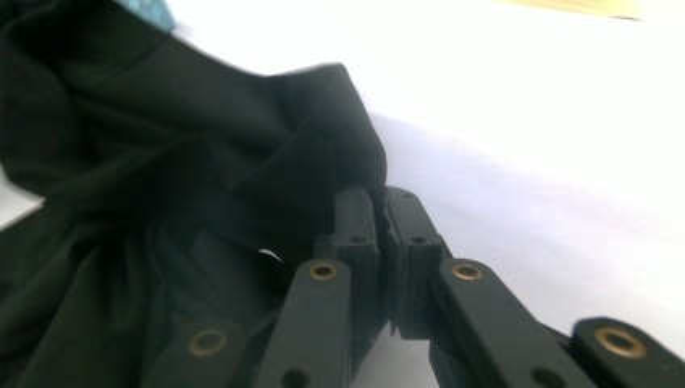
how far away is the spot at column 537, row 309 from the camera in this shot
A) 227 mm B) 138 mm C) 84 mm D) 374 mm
B) 138 mm
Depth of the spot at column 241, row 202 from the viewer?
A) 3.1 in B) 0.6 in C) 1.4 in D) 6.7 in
D) 6.7 in
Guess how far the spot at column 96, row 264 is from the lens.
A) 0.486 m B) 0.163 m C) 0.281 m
B) 0.163 m
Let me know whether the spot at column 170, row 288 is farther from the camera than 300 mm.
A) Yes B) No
B) No
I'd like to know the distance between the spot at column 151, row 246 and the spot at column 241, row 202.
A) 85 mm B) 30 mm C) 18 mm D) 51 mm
D) 51 mm
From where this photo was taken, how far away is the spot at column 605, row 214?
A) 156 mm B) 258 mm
A) 156 mm
